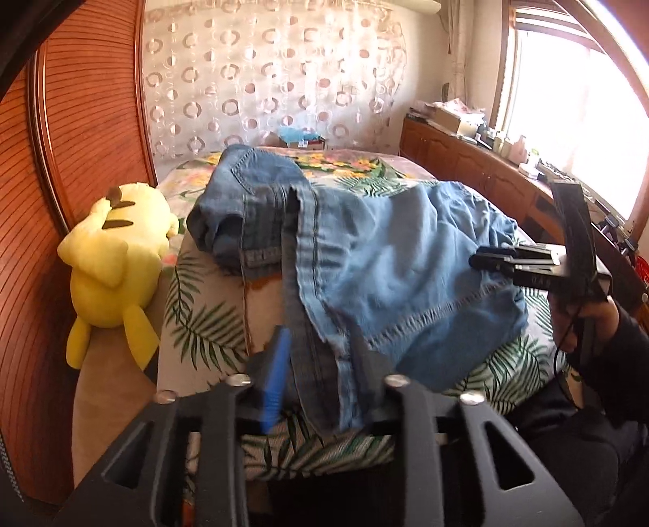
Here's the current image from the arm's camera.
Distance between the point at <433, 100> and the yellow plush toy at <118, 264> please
2474mm

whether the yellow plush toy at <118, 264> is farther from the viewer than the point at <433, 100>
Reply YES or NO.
NO

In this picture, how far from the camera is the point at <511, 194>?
1052mm

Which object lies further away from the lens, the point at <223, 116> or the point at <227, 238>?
the point at <223, 116>

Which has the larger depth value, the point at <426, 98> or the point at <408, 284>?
the point at <426, 98>

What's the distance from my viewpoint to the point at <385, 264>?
195mm

